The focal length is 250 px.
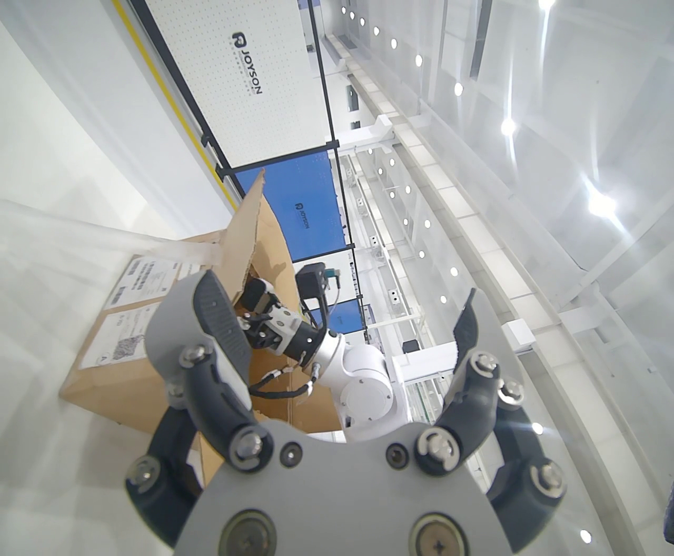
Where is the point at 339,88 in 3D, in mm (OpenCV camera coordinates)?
(-144, -5746, 7421)

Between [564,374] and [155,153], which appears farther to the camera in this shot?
[564,374]

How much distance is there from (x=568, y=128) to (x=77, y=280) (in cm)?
498.7

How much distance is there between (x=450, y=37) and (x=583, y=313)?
551.5 centimetres

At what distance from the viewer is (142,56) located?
1.51m

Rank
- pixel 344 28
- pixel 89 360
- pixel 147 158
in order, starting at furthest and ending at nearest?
pixel 344 28, pixel 147 158, pixel 89 360

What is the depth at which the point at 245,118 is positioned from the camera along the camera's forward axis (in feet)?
6.67

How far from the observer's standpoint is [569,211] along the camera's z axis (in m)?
3.66

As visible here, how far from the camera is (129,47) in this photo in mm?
1387

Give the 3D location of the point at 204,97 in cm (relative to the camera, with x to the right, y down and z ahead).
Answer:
(-108.9, -139.5, 186.4)

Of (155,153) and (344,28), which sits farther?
(344,28)

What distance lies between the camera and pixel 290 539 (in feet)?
0.15

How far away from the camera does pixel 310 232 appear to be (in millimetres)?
3132

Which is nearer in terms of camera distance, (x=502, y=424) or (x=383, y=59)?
(x=502, y=424)

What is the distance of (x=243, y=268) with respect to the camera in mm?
231

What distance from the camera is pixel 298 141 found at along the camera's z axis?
7.423 ft

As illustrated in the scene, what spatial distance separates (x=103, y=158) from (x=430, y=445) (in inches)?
21.74

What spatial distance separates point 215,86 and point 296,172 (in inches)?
36.59

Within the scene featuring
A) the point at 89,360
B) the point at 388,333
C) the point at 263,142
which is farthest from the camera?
the point at 388,333

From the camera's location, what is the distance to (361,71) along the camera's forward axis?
24.474ft

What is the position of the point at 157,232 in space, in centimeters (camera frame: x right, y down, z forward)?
(-35.3, -8.5, 46.0)

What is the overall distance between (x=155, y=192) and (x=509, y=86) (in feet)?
17.18

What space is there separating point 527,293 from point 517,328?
733 millimetres
